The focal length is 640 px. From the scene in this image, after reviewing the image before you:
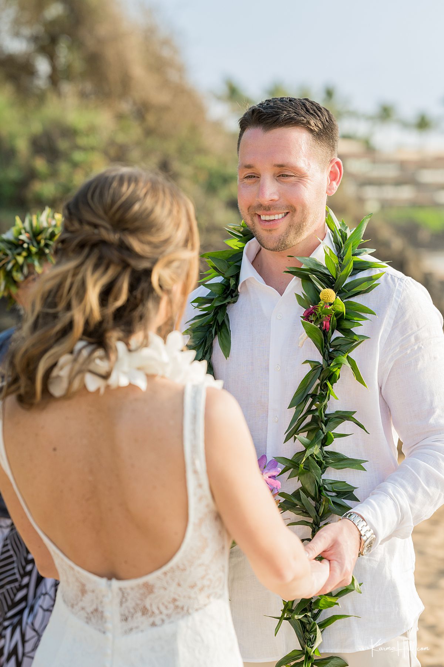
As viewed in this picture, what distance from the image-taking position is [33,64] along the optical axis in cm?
1917

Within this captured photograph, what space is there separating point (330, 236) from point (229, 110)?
61.5 feet

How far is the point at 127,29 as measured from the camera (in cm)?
1853

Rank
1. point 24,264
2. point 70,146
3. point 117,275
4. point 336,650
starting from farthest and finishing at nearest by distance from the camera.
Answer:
point 70,146, point 24,264, point 336,650, point 117,275

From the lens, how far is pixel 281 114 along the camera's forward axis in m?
2.54

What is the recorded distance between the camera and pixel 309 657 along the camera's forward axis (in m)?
2.26

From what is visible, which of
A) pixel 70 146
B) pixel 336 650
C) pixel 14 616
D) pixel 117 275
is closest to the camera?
pixel 117 275

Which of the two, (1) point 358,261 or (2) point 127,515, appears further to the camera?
(1) point 358,261

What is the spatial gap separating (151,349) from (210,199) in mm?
13299

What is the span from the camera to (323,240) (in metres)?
2.71

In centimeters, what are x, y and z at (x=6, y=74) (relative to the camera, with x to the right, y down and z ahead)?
(-633, -759, 1872)

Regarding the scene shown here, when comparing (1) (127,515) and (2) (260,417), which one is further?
(2) (260,417)

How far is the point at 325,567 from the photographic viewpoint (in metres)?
1.97

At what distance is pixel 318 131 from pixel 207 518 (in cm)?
170

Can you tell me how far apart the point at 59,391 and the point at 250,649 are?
1.39 metres

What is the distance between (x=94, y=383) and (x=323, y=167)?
157 cm

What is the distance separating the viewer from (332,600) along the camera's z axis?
2.24m

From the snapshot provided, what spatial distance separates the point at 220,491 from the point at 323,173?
5.27 feet

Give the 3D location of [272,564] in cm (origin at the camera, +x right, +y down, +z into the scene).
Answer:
(13, 58, 161)

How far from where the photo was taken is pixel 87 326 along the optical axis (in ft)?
5.13

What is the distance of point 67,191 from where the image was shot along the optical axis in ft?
42.1

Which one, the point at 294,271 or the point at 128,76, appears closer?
the point at 294,271

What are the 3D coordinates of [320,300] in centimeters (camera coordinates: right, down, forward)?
(38, -13, 248)
